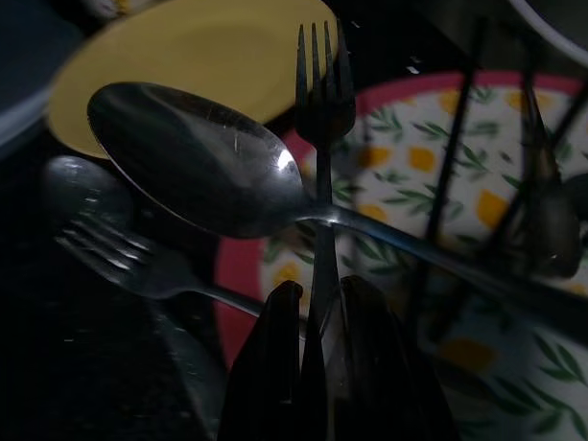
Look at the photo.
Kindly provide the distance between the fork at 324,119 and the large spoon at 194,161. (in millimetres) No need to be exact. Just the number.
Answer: 56
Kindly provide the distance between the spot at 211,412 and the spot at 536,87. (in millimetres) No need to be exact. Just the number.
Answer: 213
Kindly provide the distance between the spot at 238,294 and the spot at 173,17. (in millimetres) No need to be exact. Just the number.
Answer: 268
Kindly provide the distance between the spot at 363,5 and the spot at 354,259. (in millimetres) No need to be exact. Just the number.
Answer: 243
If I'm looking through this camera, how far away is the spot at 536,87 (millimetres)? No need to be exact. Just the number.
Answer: 191
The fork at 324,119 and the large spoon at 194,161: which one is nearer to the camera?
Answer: large spoon
